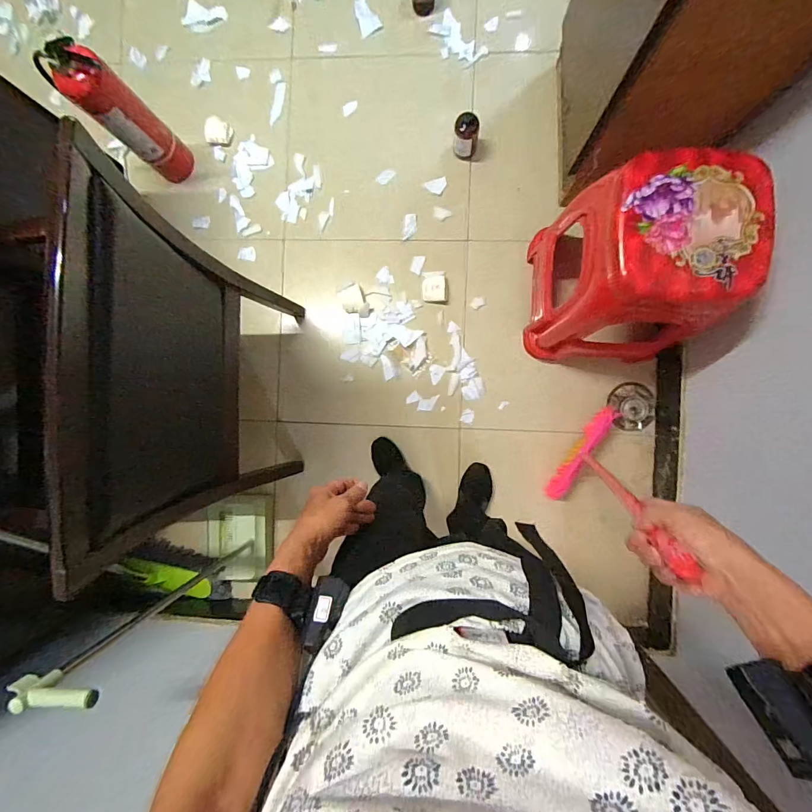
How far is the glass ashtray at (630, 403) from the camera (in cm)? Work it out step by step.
Opposite edges: (605, 404), (655, 403)
Real size ≈ 15.3 cm
Apparent size = sqrt((655 - 605)^2 + (404 - 403)^2) = 50 px
Focal length ≈ 410 px
Depth = focal length * real size / apparent size = 410 * 15.3 / 50 = 125.5 cm
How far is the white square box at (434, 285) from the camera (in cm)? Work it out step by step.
Opposite edges: (434, 271), (434, 303)
Real size ≈ 10.0 cm
Apparent size = 303 - 271 = 32 px
Depth = focal length * real size / apparent size = 410 * 10.0 / 32 = 128.1 cm
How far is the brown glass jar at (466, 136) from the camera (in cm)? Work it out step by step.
Opposite edges: (468, 111), (463, 160)
Real size ≈ 14.5 cm
Apparent size = sqrt((468 - 463)^2 + (160 - 111)^2) = 49 px
Depth = focal length * real size / apparent size = 410 * 14.5 / 49 = 121.3 cm
